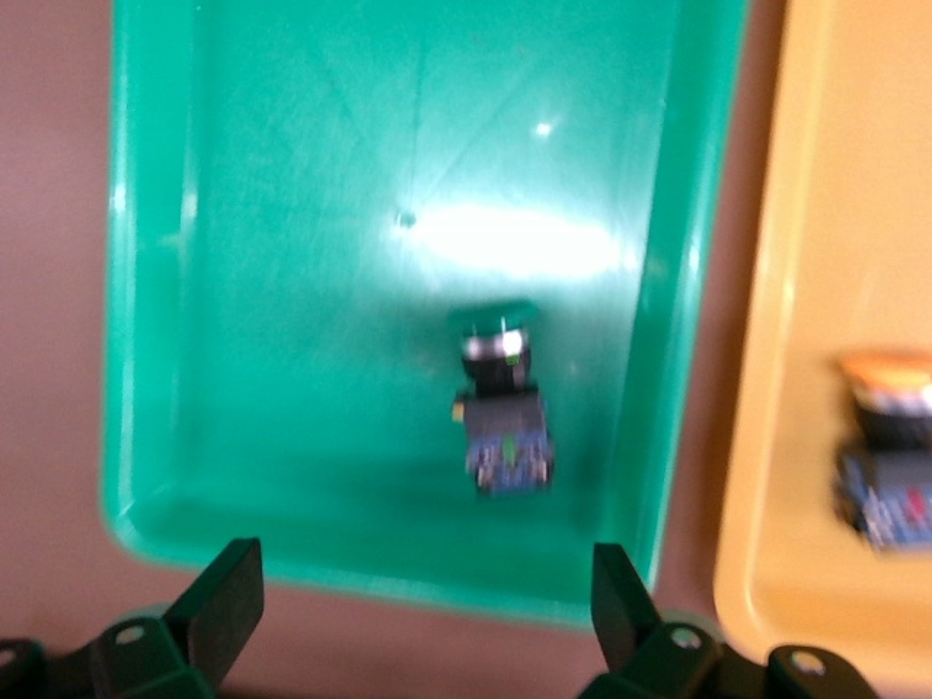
<question>How far left or right should I steer the arm to line up with the yellow tray at pixel column 842, row 277?
a) 171 millimeters left
b) 171 millimeters right</question>
<answer>b</answer>
<question>To reach the green tray at pixel column 341, row 174, how far do I go left or right, up or down, forward or back?
a) 46 millimeters right, then 129 millimeters up, then 105 millimeters forward
b) 46 millimeters left, then 129 millimeters down, then 105 millimeters forward
c) 46 millimeters right, then 129 millimeters down, then 105 millimeters forward
d) 46 millimeters left, then 129 millimeters up, then 105 millimeters forward</question>
<answer>d</answer>
<question>how far do the fingers have to go forward to get to the yellow tray at pixel column 842, row 277
a) 54 millimeters
b) 84 millimeters</question>
<answer>b</answer>
